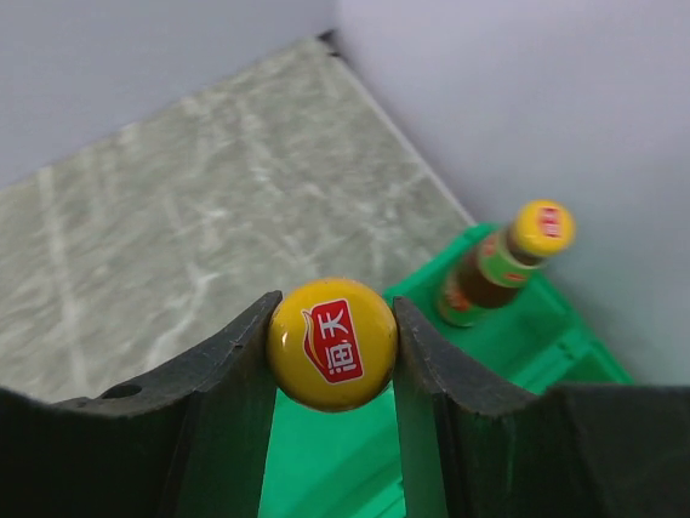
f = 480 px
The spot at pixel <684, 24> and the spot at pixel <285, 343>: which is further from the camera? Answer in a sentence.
Of the spot at pixel <684, 24> and the spot at pixel <285, 343>, the one farther from the camera is the spot at pixel <684, 24>.
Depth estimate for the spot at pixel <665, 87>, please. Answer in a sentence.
The range from the camera to the spot at pixel <665, 87> is 27.4 cm.
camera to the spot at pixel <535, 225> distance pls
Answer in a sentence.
The estimated depth of the spot at pixel <535, 225> from the camera is 27.8 cm.
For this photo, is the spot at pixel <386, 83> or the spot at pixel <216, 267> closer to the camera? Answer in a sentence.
Looking at the spot at pixel <386, 83> and the spot at pixel <216, 267>, the camera sits closer to the spot at pixel <216, 267>.
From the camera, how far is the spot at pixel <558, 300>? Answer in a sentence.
Relative to the camera, the spot at pixel <558, 300> sits at a depth of 42.1 cm.
